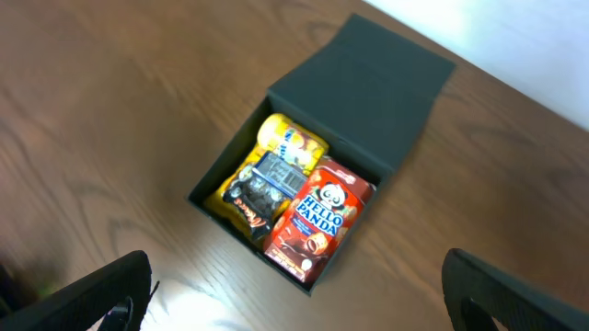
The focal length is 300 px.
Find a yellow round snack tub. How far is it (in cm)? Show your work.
Location: (285, 139)
Opposite edges: (281, 158), (301, 127)
Size in pixels = √((301 − 281)² + (158 − 127)²) = 37 px
True size ≈ 5.2 cm
Depth = focal length × true size ÷ size in pixels = 300 × 5.2 ÷ 37 = 42.2 cm
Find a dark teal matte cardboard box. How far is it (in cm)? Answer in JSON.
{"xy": [361, 91], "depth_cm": 45.4}
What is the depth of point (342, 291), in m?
0.412
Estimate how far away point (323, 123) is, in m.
0.394
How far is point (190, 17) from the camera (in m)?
0.559
